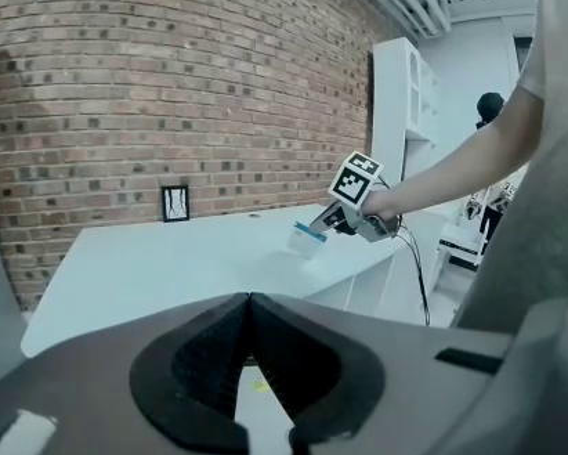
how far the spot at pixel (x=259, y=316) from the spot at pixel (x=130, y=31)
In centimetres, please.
99.7 centimetres
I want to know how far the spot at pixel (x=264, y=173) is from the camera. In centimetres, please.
103.7 centimetres
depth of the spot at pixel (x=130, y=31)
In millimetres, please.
431 millimetres
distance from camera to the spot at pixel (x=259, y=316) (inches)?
4.2 inches
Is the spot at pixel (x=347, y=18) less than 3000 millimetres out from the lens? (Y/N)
Y
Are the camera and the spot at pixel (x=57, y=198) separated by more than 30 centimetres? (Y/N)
Y
